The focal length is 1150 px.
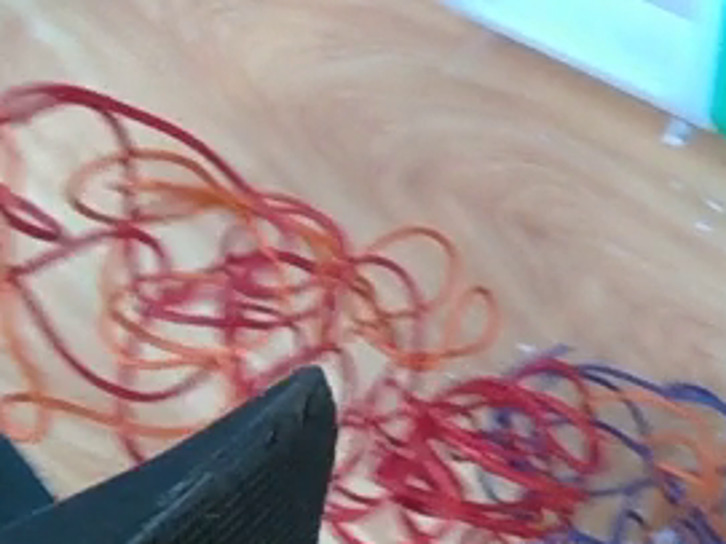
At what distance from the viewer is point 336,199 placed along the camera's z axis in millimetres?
425

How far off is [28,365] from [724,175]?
269 millimetres

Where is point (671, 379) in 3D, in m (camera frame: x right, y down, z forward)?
(0.090, 0.032, 0.328)

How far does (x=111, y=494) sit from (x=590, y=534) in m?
0.236

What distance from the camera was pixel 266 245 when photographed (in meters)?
0.430

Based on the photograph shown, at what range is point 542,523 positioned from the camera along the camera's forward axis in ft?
1.076

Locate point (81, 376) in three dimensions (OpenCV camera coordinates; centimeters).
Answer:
(-9.8, 3.8, 45.0)

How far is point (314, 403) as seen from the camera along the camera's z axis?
14.1 cm

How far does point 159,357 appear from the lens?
434mm

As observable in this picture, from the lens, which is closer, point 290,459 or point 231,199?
point 290,459

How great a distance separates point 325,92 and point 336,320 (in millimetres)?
99

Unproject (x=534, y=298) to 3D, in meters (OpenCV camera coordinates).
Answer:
(0.055, 0.009, 0.364)

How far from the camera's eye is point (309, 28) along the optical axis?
471mm

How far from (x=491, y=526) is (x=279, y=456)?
216 mm

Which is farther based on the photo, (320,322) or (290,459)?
(320,322)

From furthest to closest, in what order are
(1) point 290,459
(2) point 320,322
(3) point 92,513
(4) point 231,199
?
(4) point 231,199
(2) point 320,322
(1) point 290,459
(3) point 92,513

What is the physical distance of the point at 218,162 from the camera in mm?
460

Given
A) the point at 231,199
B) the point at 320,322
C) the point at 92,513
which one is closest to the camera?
the point at 92,513

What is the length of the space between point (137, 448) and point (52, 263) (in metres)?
0.099

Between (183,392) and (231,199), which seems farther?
(231,199)

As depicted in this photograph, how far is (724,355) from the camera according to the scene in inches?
12.68

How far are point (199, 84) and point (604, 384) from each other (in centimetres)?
23.1

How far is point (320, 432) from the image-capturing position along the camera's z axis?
143 mm
